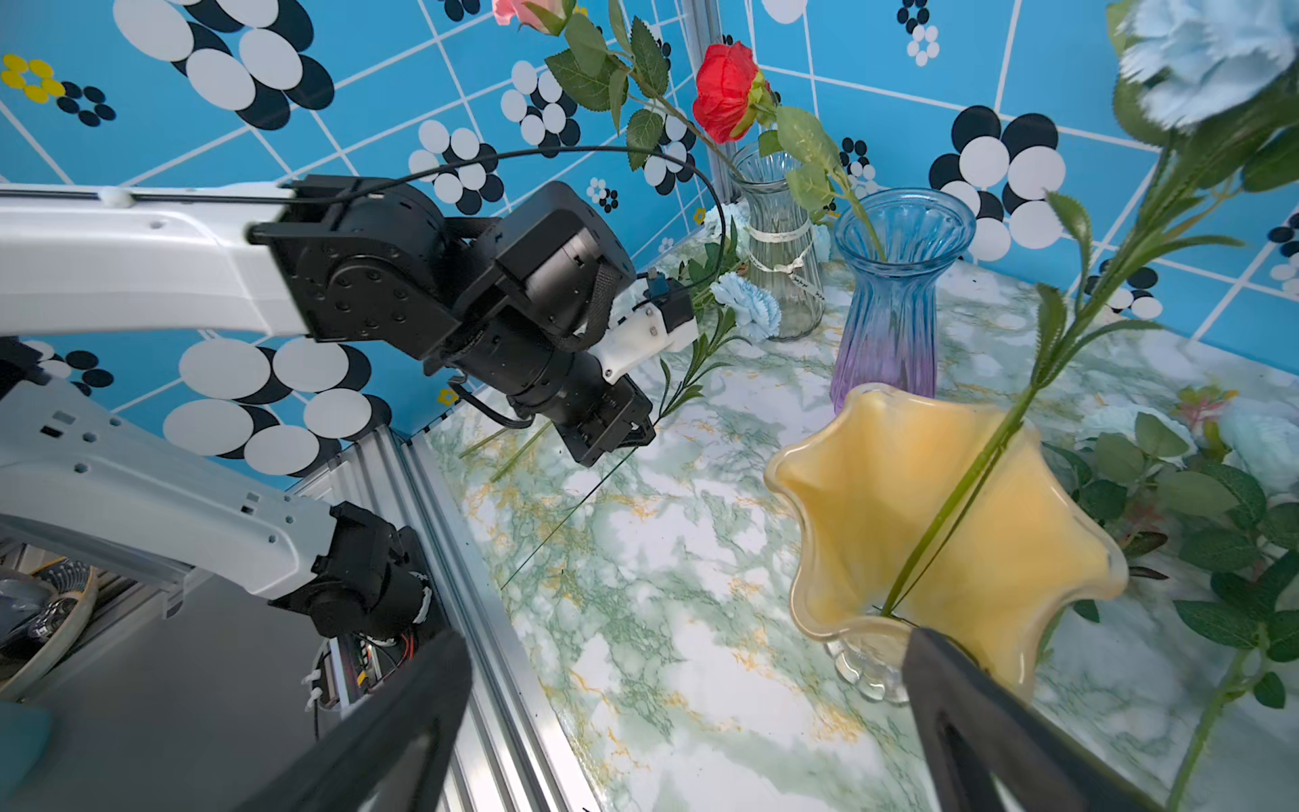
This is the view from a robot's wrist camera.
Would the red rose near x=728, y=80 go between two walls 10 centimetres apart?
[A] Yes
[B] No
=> [A] Yes
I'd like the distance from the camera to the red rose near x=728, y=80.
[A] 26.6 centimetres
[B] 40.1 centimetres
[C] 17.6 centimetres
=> [B] 40.1 centimetres
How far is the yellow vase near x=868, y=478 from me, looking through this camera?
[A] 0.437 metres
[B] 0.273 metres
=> [B] 0.273 metres
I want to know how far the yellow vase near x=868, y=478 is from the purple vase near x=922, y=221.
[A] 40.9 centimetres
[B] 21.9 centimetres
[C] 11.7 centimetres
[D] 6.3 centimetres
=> [B] 21.9 centimetres
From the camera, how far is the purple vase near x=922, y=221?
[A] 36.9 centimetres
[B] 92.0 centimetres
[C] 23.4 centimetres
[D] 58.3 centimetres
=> [A] 36.9 centimetres
